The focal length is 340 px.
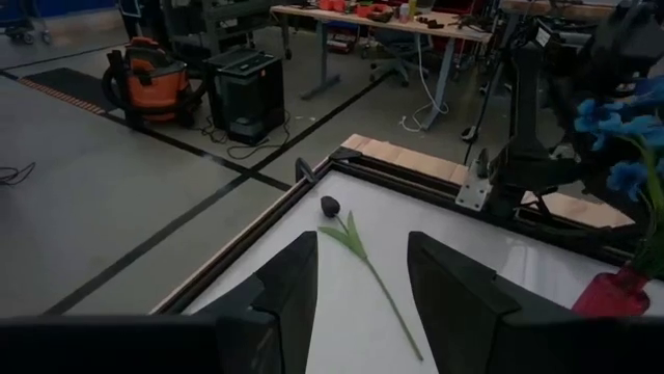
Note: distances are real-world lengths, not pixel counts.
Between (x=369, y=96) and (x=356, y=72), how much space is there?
729mm

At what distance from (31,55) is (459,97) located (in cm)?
523.6

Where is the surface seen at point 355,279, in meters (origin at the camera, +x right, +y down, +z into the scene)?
(0.034, 0.144, 0.542)

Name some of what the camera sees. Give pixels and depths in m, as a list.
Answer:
- vacuum (156, 74): 2.578 m

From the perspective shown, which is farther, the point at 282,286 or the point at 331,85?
the point at 331,85

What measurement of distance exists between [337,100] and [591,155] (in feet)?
10.34

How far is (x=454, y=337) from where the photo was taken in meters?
0.07

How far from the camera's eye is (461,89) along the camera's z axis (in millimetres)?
3667

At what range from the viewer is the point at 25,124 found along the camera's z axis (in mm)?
2838

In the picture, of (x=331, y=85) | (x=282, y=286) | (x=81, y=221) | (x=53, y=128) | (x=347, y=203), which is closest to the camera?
(x=282, y=286)

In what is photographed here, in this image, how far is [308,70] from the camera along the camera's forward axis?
13.391 feet

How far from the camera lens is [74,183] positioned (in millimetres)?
2200

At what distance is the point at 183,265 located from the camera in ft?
5.48

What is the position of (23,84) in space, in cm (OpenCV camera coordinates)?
(-329.1, -111.6, 352.1)

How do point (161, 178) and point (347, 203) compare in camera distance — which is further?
point (161, 178)

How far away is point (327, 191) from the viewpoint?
28.53 inches

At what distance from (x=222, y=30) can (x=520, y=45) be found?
3664 mm

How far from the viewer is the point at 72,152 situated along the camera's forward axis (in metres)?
2.50
